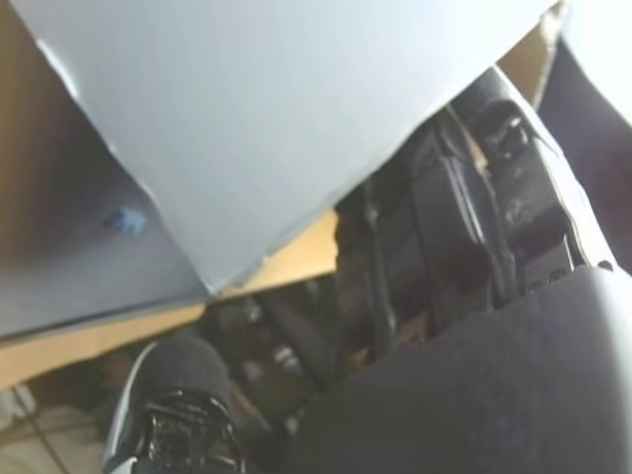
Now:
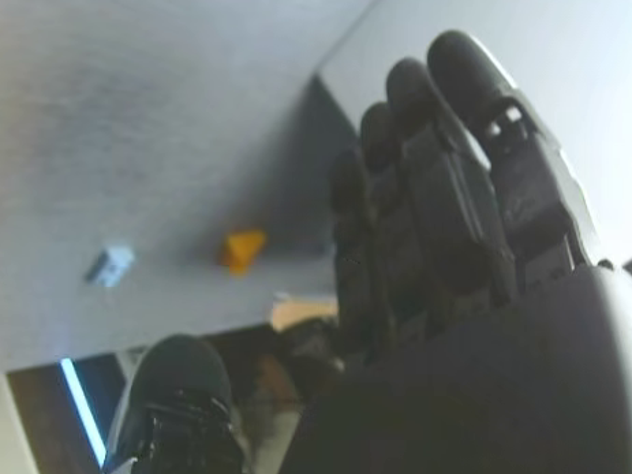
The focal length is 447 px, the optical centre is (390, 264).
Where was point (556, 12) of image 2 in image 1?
out of view
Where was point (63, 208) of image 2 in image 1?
out of view
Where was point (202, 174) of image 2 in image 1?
out of view
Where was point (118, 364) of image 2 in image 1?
out of view
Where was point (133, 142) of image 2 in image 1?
out of view
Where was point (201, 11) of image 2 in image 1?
out of view
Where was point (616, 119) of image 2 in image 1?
[359, 4]
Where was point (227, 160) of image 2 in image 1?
out of view
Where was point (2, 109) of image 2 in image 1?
out of view
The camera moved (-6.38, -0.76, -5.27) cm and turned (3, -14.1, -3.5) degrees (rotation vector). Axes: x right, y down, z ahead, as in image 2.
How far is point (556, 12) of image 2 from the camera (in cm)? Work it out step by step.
Same point in image 1: out of view, so can't triangulate
Estimated depth ≈ 19.3 cm
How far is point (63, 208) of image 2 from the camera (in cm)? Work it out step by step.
Same point in image 1: out of view, so can't triangulate
Estimated depth ≈ 24.1 cm
